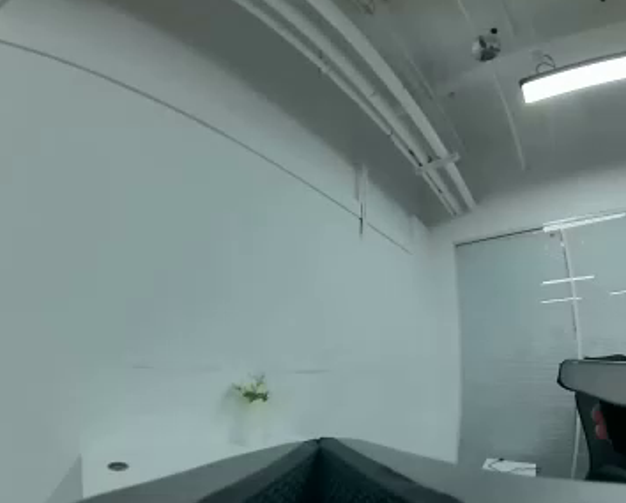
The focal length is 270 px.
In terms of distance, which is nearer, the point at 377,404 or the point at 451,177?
the point at 377,404

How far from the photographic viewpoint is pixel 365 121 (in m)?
2.715

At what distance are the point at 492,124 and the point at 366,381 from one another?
3.388 metres

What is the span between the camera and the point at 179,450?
79.8 centimetres

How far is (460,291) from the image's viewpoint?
2674 millimetres

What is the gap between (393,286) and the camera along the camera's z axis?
2258 millimetres

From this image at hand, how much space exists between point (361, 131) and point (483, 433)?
3.213 m

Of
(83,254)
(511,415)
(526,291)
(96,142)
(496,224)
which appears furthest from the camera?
(496,224)

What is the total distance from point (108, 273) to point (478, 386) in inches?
118.23

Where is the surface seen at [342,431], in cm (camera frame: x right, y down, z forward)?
(17.5, 109.6, 139.8)

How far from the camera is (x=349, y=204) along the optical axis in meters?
2.051

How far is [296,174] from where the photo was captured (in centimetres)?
170.6

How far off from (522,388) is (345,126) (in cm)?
294.0

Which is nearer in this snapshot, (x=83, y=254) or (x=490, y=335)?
(x=83, y=254)

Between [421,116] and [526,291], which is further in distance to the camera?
[526,291]

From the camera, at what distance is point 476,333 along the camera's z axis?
7.806 ft

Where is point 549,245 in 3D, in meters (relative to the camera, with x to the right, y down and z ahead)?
(2.385, -0.151, 2.188)

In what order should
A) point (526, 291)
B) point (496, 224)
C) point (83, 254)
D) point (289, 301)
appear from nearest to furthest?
point (83, 254) → point (289, 301) → point (526, 291) → point (496, 224)

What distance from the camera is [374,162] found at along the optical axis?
8.533ft

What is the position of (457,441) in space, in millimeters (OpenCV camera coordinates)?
(1459, 1870, 2041)

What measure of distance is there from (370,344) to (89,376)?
165.8cm

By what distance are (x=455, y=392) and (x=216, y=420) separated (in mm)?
2412

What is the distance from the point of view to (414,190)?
325.5 centimetres
